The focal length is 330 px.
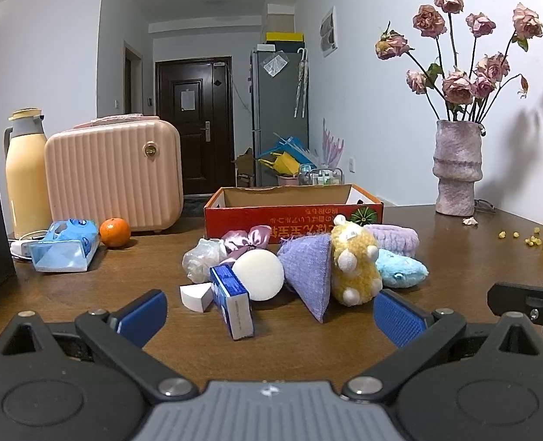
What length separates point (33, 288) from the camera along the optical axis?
0.402 meters

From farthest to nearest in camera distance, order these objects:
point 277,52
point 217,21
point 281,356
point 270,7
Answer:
point 217,21
point 270,7
point 277,52
point 281,356

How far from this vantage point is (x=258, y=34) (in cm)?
439.7

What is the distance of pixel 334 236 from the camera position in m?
0.347

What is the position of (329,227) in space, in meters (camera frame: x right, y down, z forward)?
(0.107, 0.013, 0.592)

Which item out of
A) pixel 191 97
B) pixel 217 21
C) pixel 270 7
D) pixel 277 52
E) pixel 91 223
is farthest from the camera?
pixel 191 97

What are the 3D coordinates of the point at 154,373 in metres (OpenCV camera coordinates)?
(-0.026, 0.034, 0.064)

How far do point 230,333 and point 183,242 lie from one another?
0.335m

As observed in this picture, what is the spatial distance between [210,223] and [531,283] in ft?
1.821

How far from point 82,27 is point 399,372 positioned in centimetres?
332.5

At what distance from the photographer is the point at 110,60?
2709 mm

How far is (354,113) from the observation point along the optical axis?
1.996 meters

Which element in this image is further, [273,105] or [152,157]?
[273,105]

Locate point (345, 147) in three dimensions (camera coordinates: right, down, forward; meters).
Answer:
(0.525, -0.514, 2.220)

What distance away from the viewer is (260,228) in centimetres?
47.7

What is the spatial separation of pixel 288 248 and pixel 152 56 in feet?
16.499

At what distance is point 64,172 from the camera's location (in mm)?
592

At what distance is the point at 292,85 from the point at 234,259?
3052mm

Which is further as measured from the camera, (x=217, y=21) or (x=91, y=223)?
(x=217, y=21)

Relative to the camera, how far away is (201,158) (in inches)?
193.46

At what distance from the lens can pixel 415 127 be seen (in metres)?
1.295

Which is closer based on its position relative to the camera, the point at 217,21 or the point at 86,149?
the point at 86,149

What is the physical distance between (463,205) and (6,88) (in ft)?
12.080
